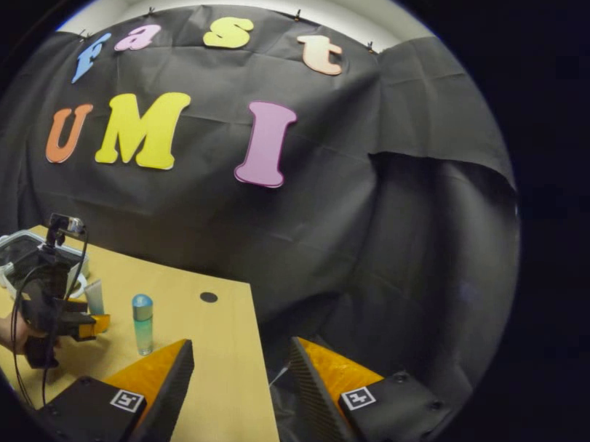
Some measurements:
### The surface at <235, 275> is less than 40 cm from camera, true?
no

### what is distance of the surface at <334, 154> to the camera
78.0 cm

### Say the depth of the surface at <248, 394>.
30.0 cm

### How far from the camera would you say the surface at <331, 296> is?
89.0 cm

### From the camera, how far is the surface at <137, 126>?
58.0 cm

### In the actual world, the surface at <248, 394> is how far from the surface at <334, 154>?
82.1 cm

